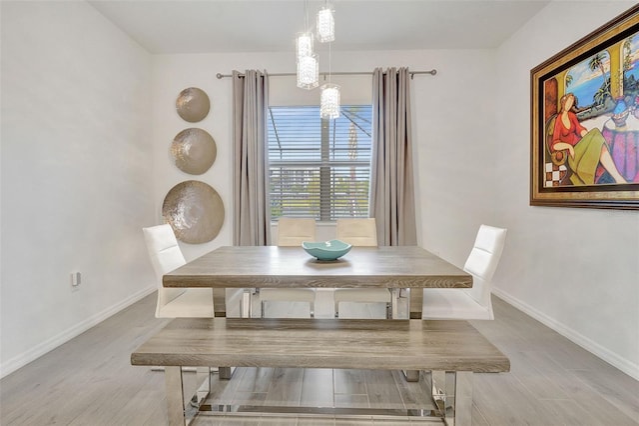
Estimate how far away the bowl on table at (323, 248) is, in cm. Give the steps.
Endpoints: (303, 248), (351, 245)
True span ≈ 29.7 cm
Apparent span = √((351 − 303)² + (248 − 245)²) = 48 px
Focal length ≈ 320 px
Depth = focal length × true span / apparent span = 320 × 29.7 / 48 = 198.0 cm
